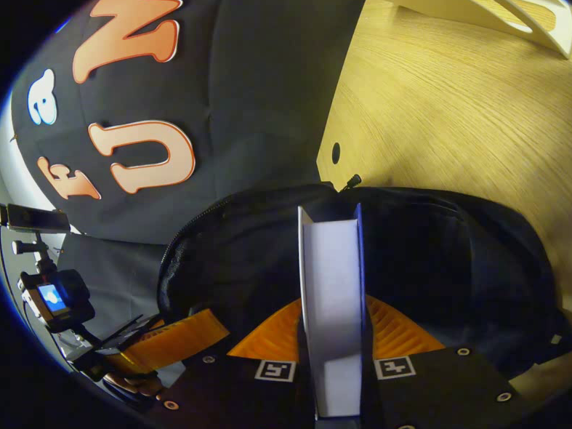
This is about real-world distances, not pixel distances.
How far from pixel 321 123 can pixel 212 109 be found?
0.302m

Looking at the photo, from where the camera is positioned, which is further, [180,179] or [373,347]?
[180,179]

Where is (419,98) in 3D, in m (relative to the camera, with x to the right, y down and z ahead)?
(0.164, -0.168, 0.225)

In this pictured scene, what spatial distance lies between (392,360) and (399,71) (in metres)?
0.378

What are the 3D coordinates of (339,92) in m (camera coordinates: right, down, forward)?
(0.121, -0.341, 0.491)

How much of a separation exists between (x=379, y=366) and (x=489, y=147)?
0.213 meters

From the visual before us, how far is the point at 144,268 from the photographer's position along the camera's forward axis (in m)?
0.879

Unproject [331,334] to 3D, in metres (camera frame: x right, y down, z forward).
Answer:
(0.023, 0.079, 0.116)

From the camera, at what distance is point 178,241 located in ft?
0.605

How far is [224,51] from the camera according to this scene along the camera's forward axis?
1.201ft

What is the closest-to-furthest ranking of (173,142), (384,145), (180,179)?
1. (384,145)
2. (173,142)
3. (180,179)

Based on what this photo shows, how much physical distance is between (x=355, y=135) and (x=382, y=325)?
1.415 ft

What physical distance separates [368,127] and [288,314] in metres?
0.381

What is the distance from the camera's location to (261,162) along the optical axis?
0.682m

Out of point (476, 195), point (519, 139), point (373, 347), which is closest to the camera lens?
point (373, 347)

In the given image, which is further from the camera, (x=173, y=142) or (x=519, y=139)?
(x=173, y=142)

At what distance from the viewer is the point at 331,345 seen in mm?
115

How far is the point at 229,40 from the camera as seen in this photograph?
342 mm

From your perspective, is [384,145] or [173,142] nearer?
[384,145]

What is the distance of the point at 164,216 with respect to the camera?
777mm

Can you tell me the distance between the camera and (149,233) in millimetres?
824

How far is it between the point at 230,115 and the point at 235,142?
9.6 centimetres

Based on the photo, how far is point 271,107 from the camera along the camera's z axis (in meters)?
0.525
